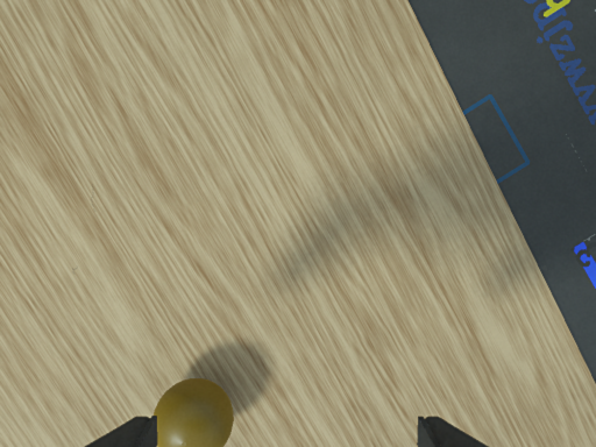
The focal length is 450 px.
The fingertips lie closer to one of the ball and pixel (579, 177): the ball.
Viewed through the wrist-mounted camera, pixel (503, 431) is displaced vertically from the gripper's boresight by 0.041 metres down.
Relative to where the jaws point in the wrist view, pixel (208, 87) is 0.138 metres up.
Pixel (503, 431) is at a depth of 0.242 metres.
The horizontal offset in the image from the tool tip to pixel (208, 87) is 0.039 metres to the left.
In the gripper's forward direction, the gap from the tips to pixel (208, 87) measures 0.063 metres.
